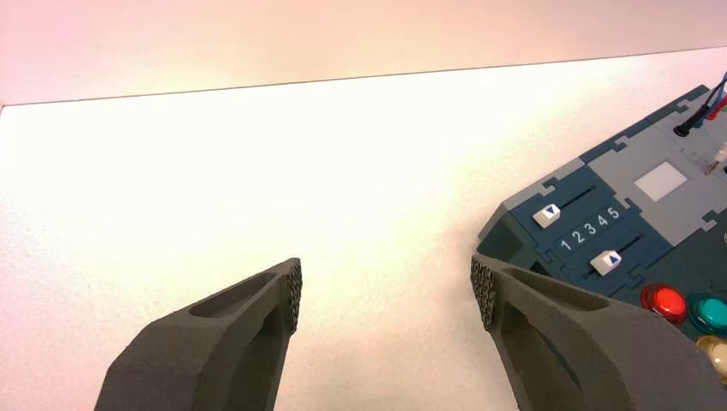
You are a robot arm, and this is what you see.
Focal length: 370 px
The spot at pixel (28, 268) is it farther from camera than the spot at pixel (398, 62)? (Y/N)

N

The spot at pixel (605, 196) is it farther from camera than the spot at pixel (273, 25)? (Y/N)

N

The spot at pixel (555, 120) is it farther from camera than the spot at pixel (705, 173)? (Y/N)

Y

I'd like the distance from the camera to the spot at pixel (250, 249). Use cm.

38.4 centimeters

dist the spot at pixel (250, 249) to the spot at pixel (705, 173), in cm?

45.0 centimeters

